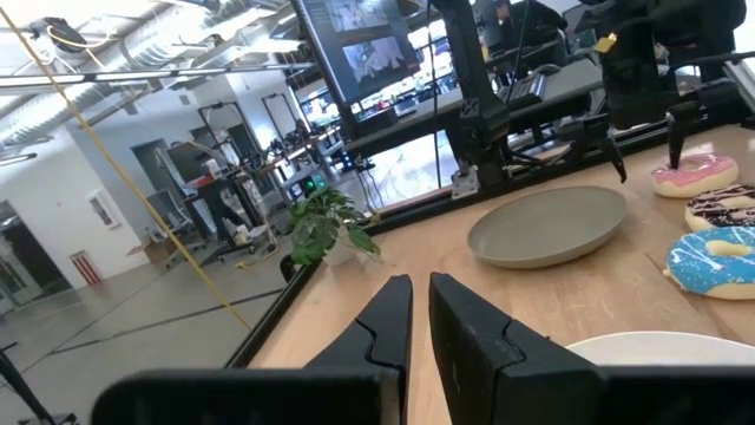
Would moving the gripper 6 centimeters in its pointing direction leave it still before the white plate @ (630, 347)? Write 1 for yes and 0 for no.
1

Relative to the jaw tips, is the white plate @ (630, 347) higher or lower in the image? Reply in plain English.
The white plate @ (630, 347) is lower in the image.

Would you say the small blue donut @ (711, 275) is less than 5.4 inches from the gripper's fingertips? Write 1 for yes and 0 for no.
0

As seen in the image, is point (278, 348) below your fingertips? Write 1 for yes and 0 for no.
1.

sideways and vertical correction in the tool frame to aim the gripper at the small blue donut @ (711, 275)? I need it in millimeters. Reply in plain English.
In the tool frame, pointing the fingers straight at the small blue donut @ (711, 275) calls for a shift of 249 millimeters right and 89 millimeters down.

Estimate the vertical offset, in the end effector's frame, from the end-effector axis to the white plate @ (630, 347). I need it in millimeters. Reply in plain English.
The gripper's vertical error to the white plate @ (630, 347), expressed in its own frame, is 129 millimeters down.

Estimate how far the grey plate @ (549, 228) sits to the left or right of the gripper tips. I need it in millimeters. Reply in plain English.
The sideways correction needed to align the end effector with the grey plate @ (549, 228) is 212 millimeters right.

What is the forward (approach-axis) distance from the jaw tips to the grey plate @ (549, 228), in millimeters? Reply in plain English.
For the fingertips to be even with the grey plate @ (549, 228), the arm must advance 374 millimeters.

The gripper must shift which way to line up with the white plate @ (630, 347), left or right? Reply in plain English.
To center on the white plate @ (630, 347), the arm must translate right.

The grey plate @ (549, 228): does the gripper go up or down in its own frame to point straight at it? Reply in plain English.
To aim directly at the grey plate @ (549, 228), the end effector must shift, in its own frame, down.

